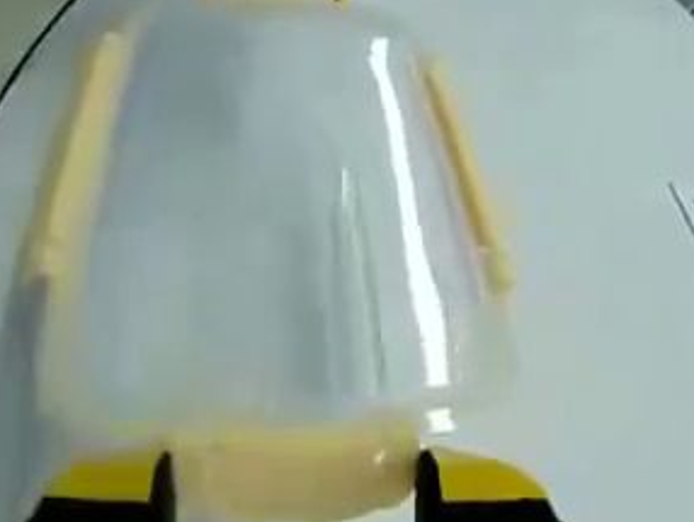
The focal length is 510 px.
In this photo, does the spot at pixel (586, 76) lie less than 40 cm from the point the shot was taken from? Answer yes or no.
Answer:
no
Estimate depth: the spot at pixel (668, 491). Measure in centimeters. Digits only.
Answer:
23.5
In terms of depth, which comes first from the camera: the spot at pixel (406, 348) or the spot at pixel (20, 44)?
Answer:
spot at pixel (406, 348)
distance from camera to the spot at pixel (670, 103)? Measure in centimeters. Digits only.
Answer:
53.8
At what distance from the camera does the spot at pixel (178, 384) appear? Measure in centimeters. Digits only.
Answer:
19.6
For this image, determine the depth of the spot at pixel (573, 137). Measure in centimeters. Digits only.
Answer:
41.8
